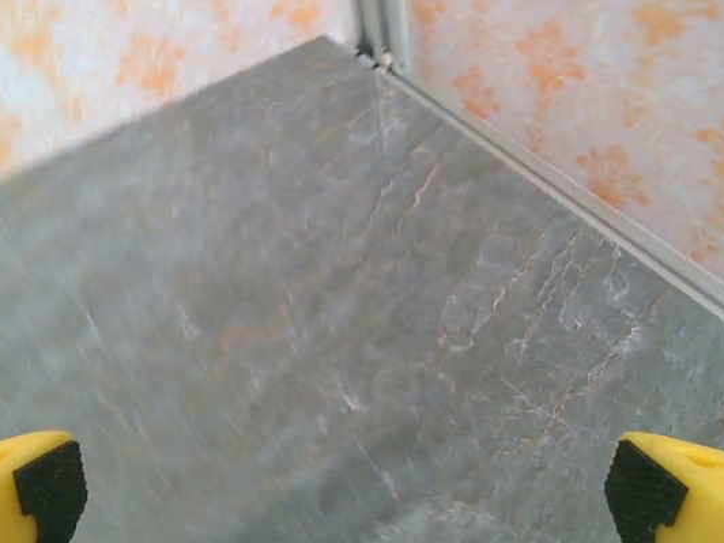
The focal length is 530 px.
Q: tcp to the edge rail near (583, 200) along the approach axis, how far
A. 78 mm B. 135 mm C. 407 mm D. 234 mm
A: D
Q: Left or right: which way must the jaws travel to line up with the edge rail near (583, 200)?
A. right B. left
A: A
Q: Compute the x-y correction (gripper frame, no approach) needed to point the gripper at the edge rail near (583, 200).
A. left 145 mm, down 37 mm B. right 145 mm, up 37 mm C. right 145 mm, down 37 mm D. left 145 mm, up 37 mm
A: C
